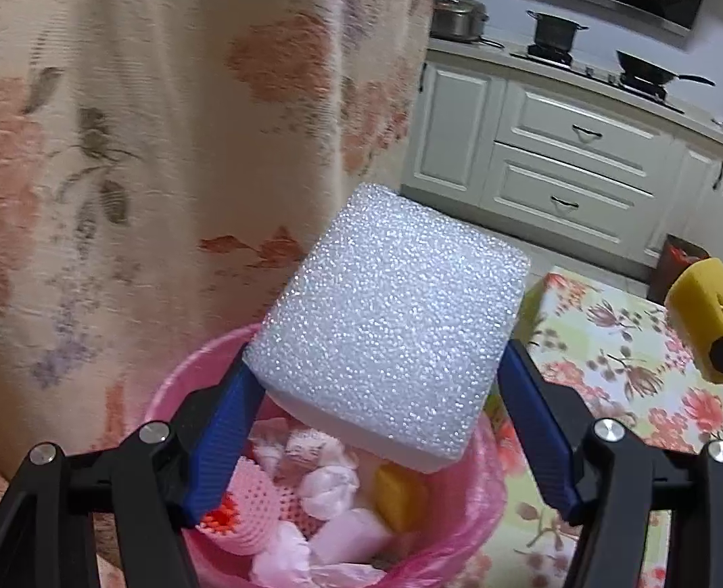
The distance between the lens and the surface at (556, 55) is 1.428 metres.
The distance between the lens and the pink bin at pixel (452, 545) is 0.205 metres.
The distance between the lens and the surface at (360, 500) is 0.354 metres.
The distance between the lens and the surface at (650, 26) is 1.345 metres.
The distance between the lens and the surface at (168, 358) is 0.303 metres.
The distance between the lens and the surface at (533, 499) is 0.305 metres.
